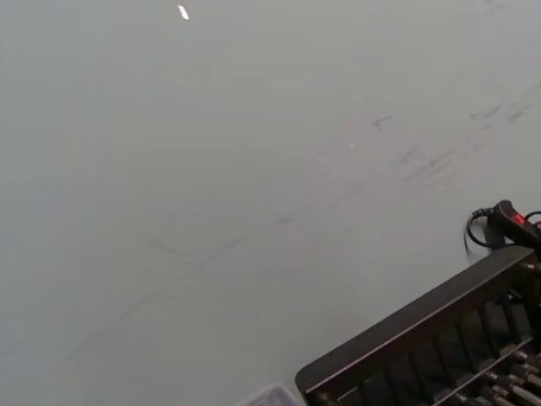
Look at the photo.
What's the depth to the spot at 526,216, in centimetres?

50.6cm

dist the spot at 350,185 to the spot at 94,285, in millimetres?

241mm

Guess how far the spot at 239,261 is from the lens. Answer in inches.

16.8in

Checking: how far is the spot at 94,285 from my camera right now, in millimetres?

400mm

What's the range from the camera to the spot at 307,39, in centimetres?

40.1cm

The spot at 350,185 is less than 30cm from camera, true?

no

